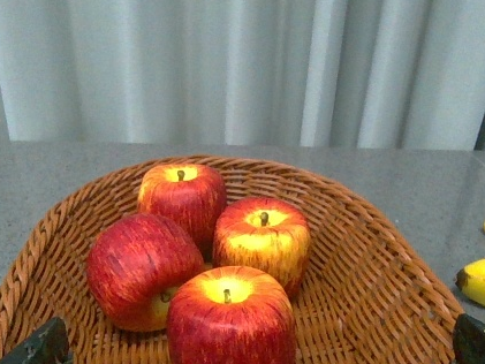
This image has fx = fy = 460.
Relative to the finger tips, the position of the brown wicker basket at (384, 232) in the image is higher.
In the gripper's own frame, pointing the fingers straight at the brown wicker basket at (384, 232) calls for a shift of 105 millimeters right and 85 millimeters down.
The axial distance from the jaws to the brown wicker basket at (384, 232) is 181 millimeters.
